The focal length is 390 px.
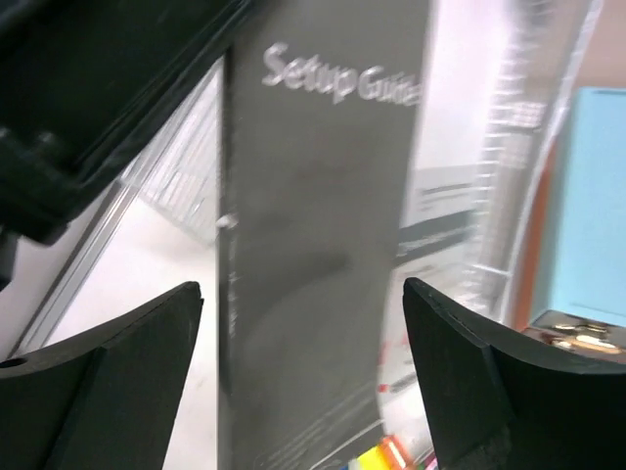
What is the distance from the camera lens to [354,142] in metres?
0.131

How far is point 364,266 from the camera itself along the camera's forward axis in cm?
15.4

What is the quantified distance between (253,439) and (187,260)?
0.500 meters

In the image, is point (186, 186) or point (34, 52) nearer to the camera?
point (34, 52)

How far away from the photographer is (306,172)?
11.9 centimetres

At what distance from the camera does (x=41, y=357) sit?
78 millimetres

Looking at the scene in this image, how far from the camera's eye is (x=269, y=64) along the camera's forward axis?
98mm

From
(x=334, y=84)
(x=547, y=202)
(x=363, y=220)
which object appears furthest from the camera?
(x=547, y=202)

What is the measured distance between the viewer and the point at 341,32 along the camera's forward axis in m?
0.113

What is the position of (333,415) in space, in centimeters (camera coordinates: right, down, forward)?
(0.8, 7.4, 16.1)

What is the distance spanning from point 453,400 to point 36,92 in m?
0.107

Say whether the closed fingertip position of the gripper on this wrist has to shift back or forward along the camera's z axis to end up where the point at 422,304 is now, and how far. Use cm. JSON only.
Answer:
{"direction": "back", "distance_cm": 2.8}

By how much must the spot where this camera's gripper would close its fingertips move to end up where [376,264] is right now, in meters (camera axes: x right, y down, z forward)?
(0.030, -0.008, 0.010)

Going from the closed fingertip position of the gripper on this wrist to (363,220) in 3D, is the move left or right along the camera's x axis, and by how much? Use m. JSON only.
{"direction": "right", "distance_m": 0.023}

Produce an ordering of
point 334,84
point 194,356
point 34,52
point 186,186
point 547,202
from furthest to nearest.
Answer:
point 186,186
point 194,356
point 547,202
point 334,84
point 34,52

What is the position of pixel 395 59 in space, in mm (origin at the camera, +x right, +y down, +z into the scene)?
(28, -62, 133)

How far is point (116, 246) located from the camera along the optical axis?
2.115 ft

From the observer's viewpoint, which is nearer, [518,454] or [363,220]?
[518,454]

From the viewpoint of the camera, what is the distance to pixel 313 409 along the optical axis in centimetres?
15.0

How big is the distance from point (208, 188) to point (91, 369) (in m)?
0.590

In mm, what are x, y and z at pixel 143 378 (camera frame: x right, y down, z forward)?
(-44, 36, 99)

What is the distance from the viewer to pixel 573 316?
0.303 meters

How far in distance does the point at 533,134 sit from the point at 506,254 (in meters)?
0.183

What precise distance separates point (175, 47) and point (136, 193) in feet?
2.224

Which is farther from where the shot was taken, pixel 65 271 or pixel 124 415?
pixel 65 271

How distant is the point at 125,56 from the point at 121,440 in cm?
8.2

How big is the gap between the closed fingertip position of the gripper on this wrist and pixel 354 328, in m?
0.030
